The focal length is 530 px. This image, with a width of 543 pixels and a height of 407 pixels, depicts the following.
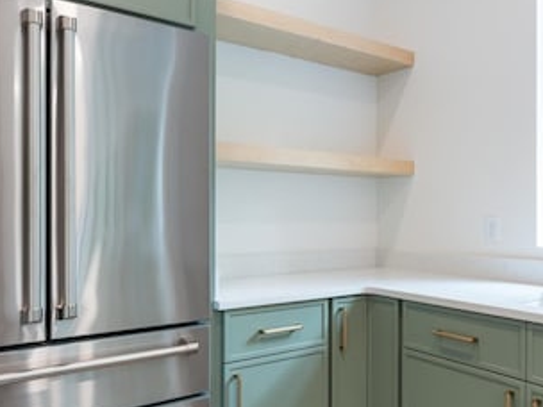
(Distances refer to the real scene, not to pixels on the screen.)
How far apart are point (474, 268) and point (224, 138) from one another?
1.33 m

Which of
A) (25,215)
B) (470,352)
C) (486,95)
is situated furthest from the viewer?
(486,95)

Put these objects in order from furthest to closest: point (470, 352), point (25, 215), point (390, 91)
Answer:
point (390, 91) → point (470, 352) → point (25, 215)

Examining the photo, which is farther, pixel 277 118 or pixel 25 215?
pixel 277 118

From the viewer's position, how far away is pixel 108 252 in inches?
59.5

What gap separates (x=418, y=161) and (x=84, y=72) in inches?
71.2

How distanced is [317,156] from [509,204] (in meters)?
0.90

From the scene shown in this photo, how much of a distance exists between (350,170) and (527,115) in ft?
2.76

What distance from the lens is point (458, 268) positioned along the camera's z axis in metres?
2.49

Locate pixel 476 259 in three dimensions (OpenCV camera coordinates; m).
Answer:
(0.98, 0.27, 2.41)

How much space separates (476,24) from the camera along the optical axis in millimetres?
2484

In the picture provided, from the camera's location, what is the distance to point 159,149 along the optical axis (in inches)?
62.9

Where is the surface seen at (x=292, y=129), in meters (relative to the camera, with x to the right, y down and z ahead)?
(0.12, -0.38, 2.74)

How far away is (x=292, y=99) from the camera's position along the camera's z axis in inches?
108

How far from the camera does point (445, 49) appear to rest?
2.63 m

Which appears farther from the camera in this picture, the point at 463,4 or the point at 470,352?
the point at 463,4

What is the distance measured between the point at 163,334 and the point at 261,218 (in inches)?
43.4

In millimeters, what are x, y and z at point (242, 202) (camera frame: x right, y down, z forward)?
(-128, 0, 2571)

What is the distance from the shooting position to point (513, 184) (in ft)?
7.45

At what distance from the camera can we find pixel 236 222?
2556 mm

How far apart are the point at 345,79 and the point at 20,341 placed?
2114mm

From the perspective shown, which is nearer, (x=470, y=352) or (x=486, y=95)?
(x=470, y=352)

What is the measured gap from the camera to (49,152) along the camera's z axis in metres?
1.45
